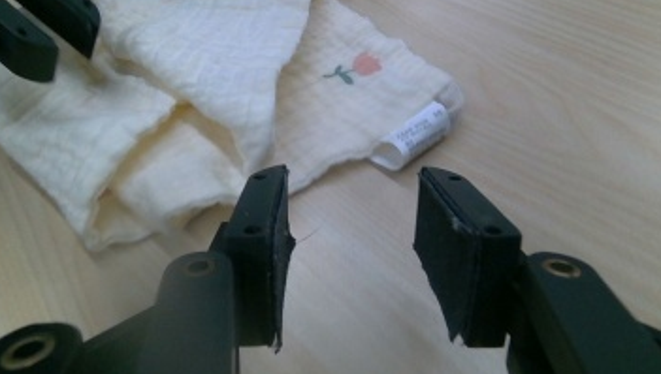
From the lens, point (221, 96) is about 6.3 inches away.
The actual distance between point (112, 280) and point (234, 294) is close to 4.5 inches.
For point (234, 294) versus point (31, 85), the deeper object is point (31, 85).
